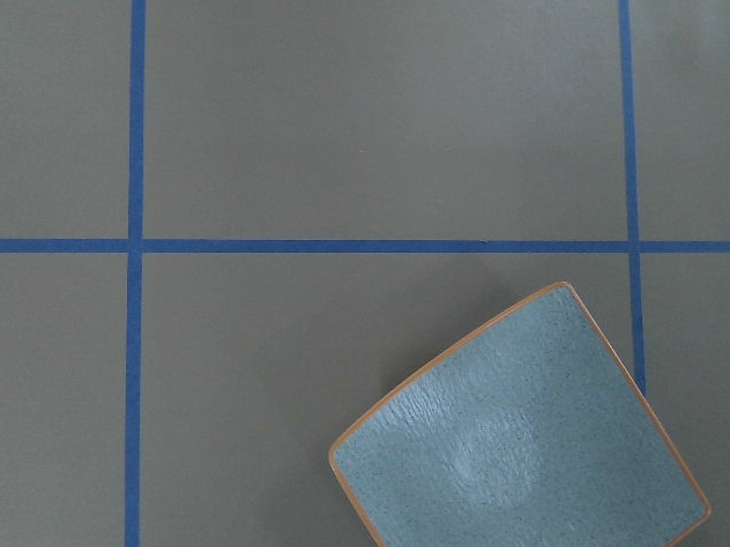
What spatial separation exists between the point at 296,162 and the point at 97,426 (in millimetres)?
243

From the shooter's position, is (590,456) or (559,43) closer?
(590,456)

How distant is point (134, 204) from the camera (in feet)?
1.303

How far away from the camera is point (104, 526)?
1.248 ft

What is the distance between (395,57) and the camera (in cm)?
43.6

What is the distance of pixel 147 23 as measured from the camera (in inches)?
16.02

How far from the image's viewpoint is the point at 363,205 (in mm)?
424

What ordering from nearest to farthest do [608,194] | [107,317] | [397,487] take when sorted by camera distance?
[397,487] < [107,317] < [608,194]

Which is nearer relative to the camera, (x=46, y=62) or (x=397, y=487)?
(x=397, y=487)

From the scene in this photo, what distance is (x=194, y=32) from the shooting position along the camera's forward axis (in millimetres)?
412

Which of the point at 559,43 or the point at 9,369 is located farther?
the point at 559,43

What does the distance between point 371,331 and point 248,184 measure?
14.8cm

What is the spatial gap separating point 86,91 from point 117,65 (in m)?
0.030

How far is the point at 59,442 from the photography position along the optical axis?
379mm

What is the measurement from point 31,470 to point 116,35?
0.322 metres

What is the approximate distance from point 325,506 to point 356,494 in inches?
2.61

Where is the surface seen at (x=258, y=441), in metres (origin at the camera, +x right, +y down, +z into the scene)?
(-0.080, 0.126, 0.401)

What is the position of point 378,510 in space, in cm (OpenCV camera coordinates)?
(0.9, 15.9, 35.8)

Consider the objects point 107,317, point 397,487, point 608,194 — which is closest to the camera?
point 397,487

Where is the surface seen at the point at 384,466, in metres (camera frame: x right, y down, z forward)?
(0.013, 0.131, 0.361)

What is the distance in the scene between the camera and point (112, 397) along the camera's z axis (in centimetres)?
38.7

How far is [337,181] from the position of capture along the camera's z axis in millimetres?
422

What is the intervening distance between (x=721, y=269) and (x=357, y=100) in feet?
1.151
